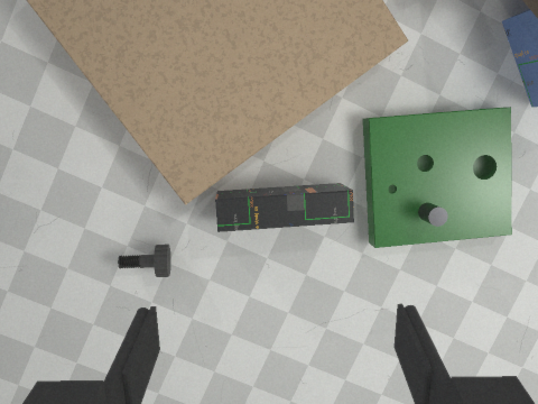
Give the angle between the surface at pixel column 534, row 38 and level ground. 90 deg.
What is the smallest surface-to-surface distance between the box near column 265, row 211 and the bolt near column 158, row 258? 0.032 m.
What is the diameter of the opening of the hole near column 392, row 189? 0.005 m.
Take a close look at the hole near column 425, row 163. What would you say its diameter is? 0.010 m.
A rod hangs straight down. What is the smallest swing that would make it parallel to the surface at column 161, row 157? 90 deg.
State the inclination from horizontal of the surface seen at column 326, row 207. 0 deg.
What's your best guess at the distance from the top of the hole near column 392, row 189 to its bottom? 0.003 m.
